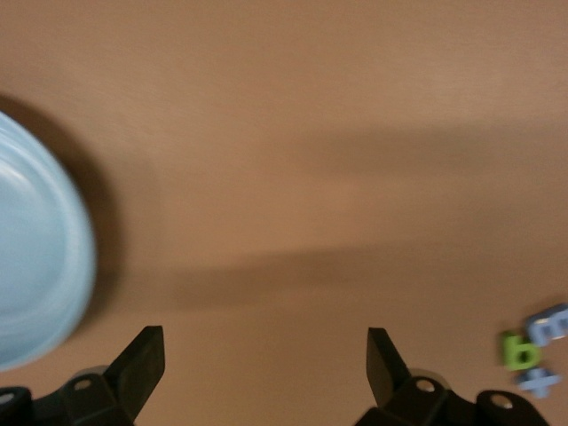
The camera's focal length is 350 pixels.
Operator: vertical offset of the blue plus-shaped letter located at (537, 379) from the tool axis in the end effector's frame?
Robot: Down: 8.0 cm.
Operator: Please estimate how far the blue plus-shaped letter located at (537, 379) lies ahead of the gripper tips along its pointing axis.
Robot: 10.7 cm.
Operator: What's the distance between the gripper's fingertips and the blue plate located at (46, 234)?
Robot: 18.6 cm.
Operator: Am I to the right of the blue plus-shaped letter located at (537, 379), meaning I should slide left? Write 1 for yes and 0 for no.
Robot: 0
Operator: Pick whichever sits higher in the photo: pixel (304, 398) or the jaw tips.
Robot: The jaw tips.
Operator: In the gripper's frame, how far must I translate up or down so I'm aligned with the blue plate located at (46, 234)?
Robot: Up: 4.2 cm.
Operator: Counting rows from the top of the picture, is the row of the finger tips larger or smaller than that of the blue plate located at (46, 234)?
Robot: Larger.
